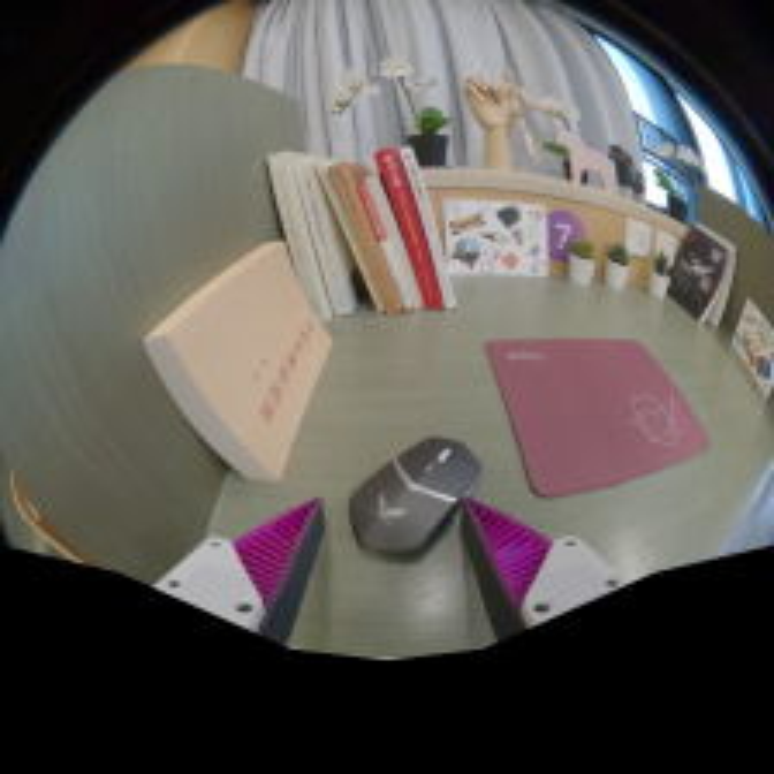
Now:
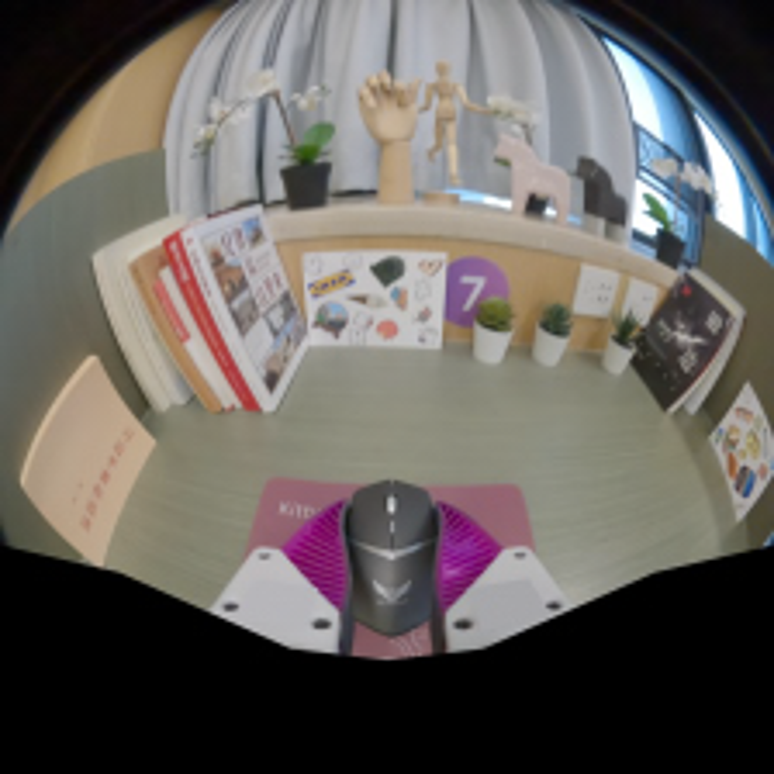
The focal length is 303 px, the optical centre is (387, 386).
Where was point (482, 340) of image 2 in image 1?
[576, 267]
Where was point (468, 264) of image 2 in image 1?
[559, 215]
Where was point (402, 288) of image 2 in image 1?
[519, 229]
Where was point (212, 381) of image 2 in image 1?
[400, 280]
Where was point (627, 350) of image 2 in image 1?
[664, 279]
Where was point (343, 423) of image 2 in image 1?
[514, 311]
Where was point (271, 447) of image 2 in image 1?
[468, 327]
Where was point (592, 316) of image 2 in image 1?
[637, 255]
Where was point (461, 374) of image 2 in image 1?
[570, 289]
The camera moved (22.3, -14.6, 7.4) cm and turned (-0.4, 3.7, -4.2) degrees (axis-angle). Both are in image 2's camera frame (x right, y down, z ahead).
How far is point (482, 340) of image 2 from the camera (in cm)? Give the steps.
Same point in image 1: (576, 267)
Lens distortion: too large to triangulate
Depth ≈ 42.7 cm
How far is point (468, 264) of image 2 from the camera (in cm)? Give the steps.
Same point in image 1: (559, 215)
Lens distortion: too large to triangulate
Depth ≈ 40.9 cm
